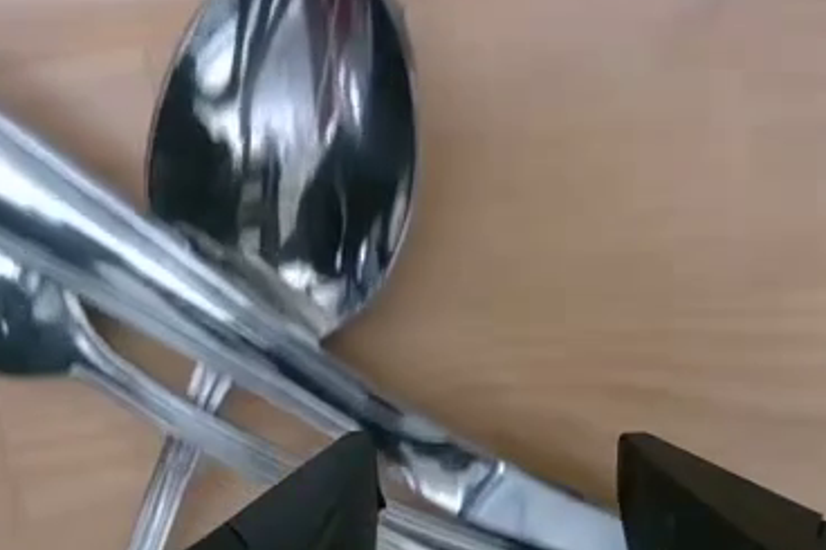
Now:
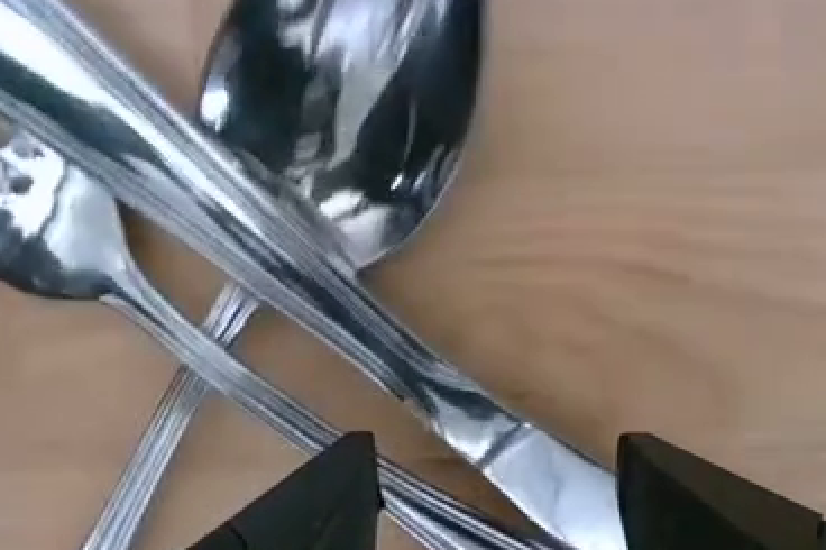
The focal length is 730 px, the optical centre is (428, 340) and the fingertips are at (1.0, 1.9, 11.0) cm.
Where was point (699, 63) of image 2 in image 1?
[665, 172]
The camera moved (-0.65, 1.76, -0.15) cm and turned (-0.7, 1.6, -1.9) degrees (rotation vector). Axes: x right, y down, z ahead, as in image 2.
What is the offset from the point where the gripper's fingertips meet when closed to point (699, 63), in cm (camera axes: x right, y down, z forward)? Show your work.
Match in image 1: (665, 172)
Lens distortion: small
Without the rotation = (665, 172) rotated by (0.7, -1.6, 1.9) degrees = (649, 172)
Shift in y = 172 - 63 = 109 px
Pixels from centre = 172 - 340 = -168 px
Depth = (focal length × move down - pixels from centre × move ahead) / shift = (730 × 1.76 - (-168) × (-0.15)) / 109 = (1284.8 - 25.2) / 109 = 1259.6 / 109 = 11.6 cm
Right of the camera = (x - centre x) × depth / focal length = (699 - 428) × 11.6 / 730 = 4.3 cm
Down from the camera = (y - centre y) × depth / focal length = (63 - 340) × 11.6 / 730 = -4.4 cm
Offset = (right, down, depth) - fingertips = (4.3, -4.4, 11.6) - (1.0, 1.9, 11.0) = (3.3, -6.3, 0.6) cm
Between the fingers? no
